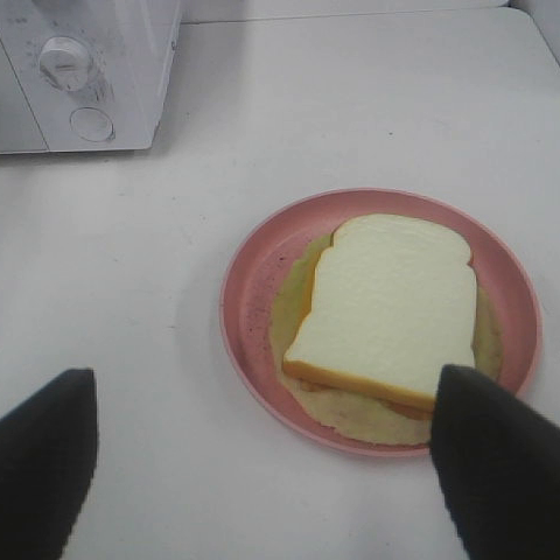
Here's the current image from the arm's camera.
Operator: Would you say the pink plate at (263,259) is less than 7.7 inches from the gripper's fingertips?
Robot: Nope
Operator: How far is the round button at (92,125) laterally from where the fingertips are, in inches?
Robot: left: 5.5
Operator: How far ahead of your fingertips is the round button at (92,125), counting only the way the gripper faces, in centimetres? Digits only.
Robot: 41.1
